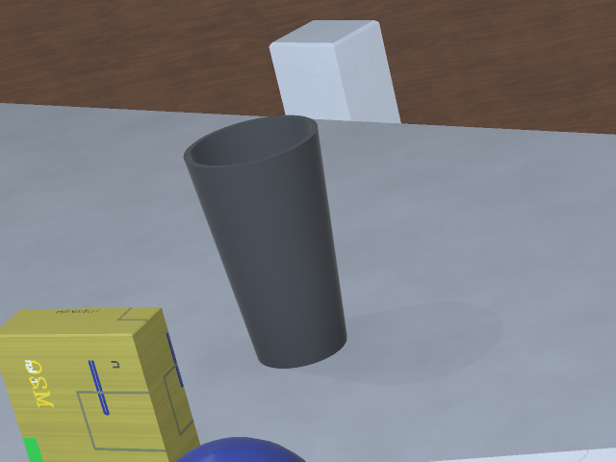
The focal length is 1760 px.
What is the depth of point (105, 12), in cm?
366.7
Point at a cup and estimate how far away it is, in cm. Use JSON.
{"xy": [273, 234], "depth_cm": 83.1}
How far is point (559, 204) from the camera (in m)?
0.980
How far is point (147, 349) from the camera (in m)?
0.753
